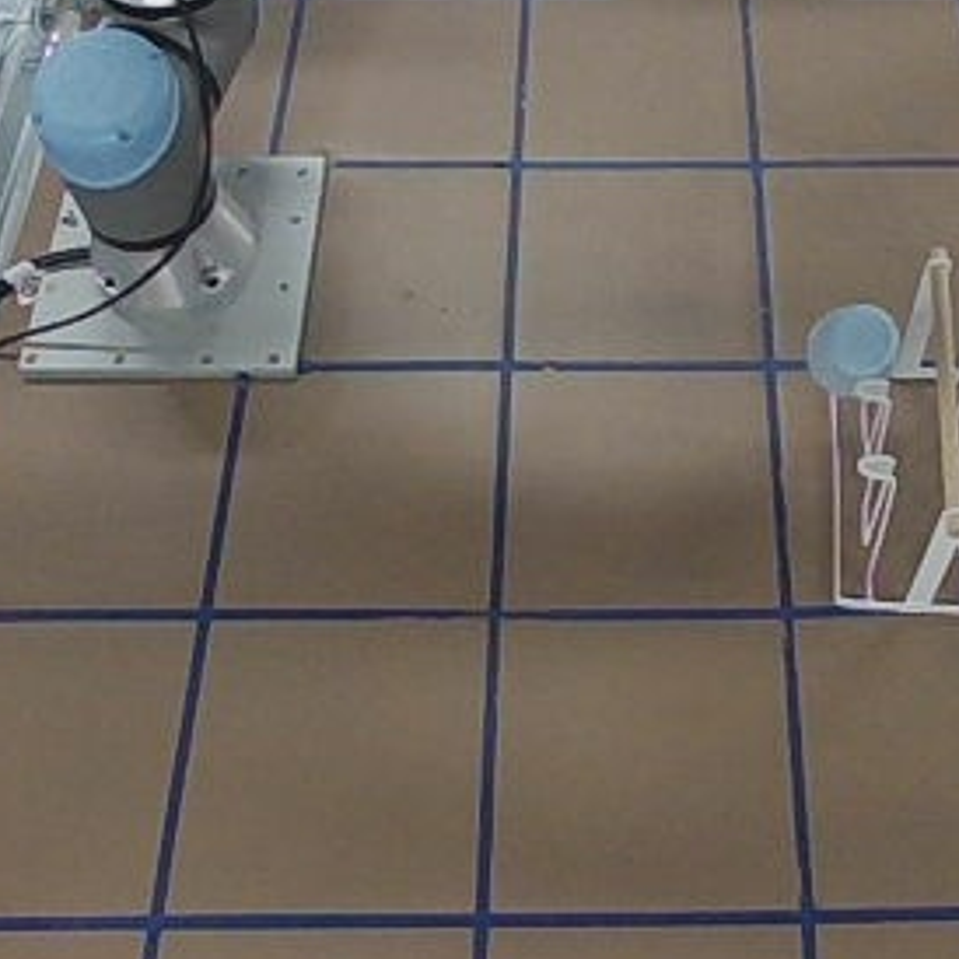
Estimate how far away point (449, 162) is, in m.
1.300
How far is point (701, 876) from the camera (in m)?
0.959
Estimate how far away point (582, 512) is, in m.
1.108
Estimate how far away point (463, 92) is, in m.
1.348
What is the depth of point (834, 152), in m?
1.304
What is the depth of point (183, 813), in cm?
98.1
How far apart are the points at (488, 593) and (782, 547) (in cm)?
24.9
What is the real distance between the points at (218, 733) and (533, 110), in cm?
69.1
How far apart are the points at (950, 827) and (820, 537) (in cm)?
25.2
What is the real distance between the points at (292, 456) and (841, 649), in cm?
50.2
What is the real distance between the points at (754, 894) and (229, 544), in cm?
51.6
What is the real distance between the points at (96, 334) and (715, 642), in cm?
62.9
